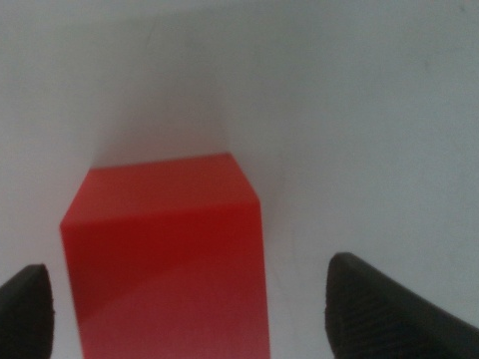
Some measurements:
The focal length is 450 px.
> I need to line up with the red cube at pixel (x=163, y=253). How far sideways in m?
left: 0.008 meters
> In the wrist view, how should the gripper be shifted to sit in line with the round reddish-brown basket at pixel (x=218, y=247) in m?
no round reddish-brown basket in view
